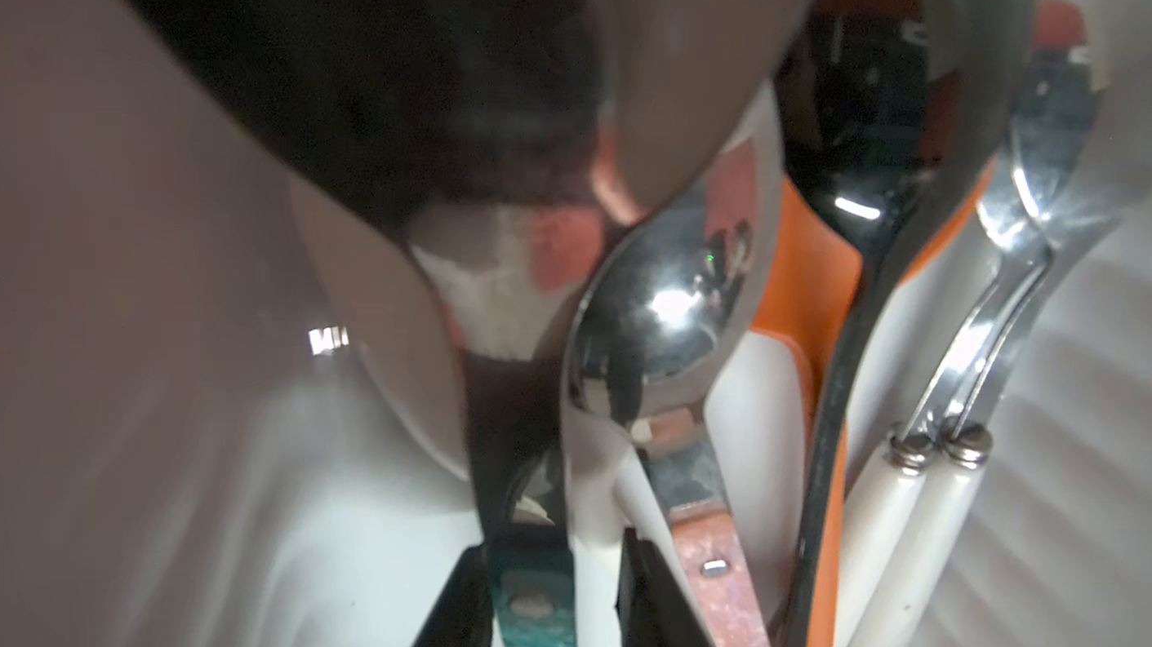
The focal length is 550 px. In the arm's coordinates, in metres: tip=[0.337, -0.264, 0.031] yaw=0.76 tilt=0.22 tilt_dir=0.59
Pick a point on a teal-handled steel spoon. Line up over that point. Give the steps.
Teal-handled steel spoon: at (534, 628)
Where the gripper would land: (561, 569)
Error right in the image ≈ -0.006 m
Error up in the image ≈ -0.003 m
Image right, in the arm's axes = (cos(yaw), sin(yaw)) = (cos(0.76), sin(0.76)) = (0.725, 0.689)
Image up, in the arm's axes = (-sin(yaw), cos(yaw)) = (-0.689, 0.725)
Move = error right * image right + error up * image up = -0.006 * (0.725, 0.689) + (-0.003) * (-0.689, 0.725) = (-0.002, -0.006) m
Target = tip + move = (0.337, -0.264) + (-0.002, -0.006) = (0.335, -0.270) m
Length of the move = sqrt((-0.002)^2 + (-0.006)^2) = 0.006 m
Lined up already (within 0.02 m)? 0.006 < 0.02, so yes
